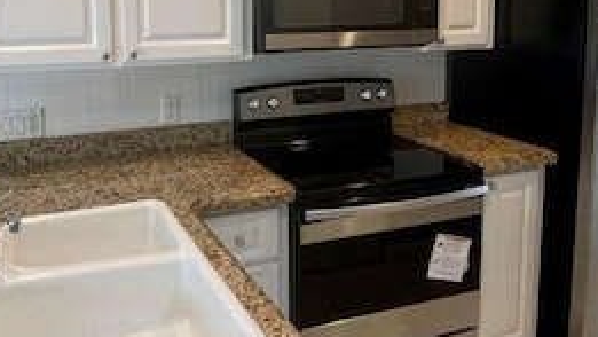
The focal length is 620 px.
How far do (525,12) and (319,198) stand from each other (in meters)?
1.25

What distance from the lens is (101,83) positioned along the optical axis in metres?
2.24

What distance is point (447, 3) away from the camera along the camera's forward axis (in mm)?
2528

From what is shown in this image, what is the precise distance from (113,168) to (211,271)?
0.94 m

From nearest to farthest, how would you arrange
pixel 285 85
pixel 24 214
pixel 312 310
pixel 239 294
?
pixel 239 294
pixel 24 214
pixel 312 310
pixel 285 85

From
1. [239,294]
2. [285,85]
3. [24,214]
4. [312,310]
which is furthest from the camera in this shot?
[285,85]

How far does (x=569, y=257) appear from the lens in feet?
8.68

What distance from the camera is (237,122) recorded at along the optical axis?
2490mm

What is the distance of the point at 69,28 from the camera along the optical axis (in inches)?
73.6

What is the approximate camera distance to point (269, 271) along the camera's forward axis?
207 cm

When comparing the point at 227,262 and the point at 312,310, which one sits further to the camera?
the point at 312,310

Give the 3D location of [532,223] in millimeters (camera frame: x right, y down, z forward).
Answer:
(894, 192, 2611)

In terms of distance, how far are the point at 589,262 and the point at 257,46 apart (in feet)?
5.06

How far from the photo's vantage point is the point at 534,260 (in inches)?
105

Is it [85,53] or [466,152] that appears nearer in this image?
[85,53]

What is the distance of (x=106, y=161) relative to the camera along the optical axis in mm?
2237

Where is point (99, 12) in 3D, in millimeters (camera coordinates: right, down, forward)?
(-650, -504, 1899)

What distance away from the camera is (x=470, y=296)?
2.47m

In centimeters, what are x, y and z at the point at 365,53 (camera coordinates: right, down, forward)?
(29, -52, 278)

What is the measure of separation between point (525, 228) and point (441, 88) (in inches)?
29.9

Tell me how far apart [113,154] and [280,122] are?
0.70m

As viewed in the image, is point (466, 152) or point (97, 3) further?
point (466, 152)

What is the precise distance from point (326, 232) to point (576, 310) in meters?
1.19
